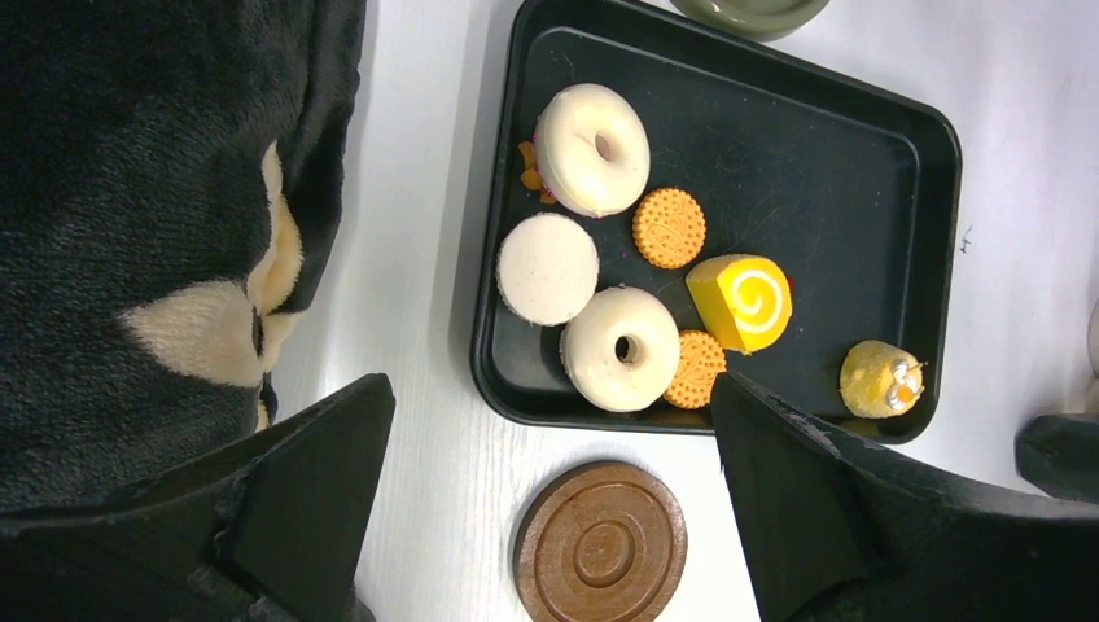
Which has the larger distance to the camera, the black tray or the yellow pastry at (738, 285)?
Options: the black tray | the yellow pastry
the black tray
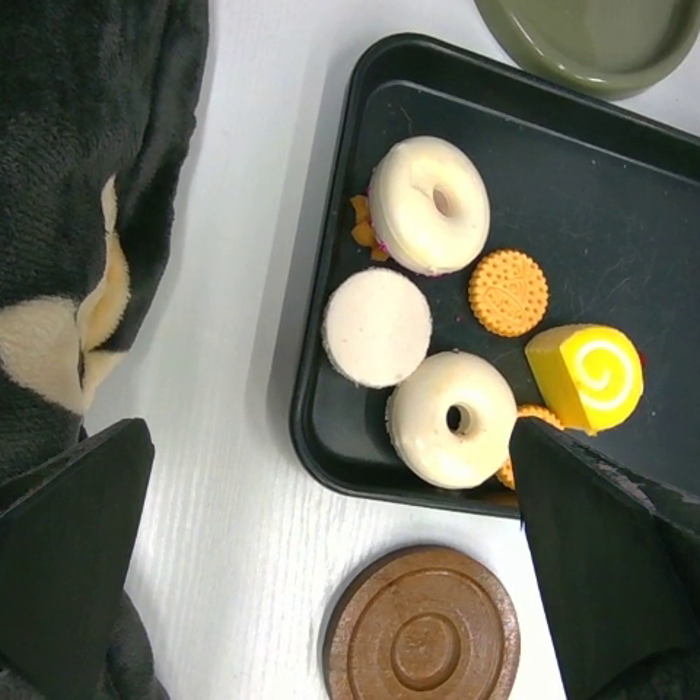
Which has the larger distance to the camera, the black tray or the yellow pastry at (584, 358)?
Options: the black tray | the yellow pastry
the black tray
